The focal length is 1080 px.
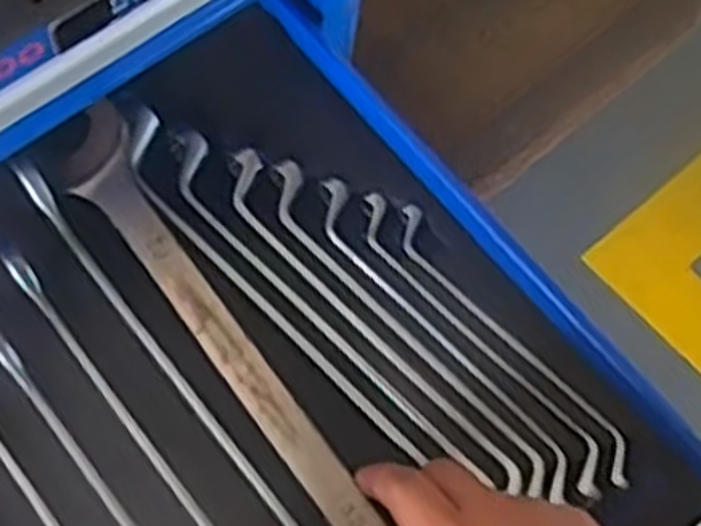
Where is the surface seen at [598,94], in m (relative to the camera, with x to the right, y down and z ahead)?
(0.343, -0.234, 1.535)

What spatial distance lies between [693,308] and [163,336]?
3.539 feet

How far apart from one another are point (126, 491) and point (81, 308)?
97mm

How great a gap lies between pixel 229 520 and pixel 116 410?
0.078m

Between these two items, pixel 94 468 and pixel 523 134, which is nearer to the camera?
pixel 94 468

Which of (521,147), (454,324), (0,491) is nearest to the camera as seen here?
(0,491)

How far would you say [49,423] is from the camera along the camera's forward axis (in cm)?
52.4

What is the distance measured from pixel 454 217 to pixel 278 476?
172 mm

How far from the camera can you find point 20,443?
0.520 meters

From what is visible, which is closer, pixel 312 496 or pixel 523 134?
pixel 312 496

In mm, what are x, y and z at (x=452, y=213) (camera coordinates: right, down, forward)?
(55, -27, 589)

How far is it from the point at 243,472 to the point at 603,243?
102.9 centimetres

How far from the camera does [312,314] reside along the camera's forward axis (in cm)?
56.3

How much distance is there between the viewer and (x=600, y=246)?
146.7 cm

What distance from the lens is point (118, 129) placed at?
22.47 inches

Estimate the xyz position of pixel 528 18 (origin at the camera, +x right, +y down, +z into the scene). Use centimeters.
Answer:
(25.1, -34.8, 156.7)

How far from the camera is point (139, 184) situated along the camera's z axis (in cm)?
57.1

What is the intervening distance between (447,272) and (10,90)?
24.7 cm

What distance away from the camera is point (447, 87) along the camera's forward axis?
1603 mm

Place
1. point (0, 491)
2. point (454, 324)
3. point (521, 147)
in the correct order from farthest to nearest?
point (521, 147), point (454, 324), point (0, 491)

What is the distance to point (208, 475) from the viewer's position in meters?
0.521

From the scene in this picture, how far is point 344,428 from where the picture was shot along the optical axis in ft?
1.751

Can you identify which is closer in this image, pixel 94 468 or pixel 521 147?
pixel 94 468
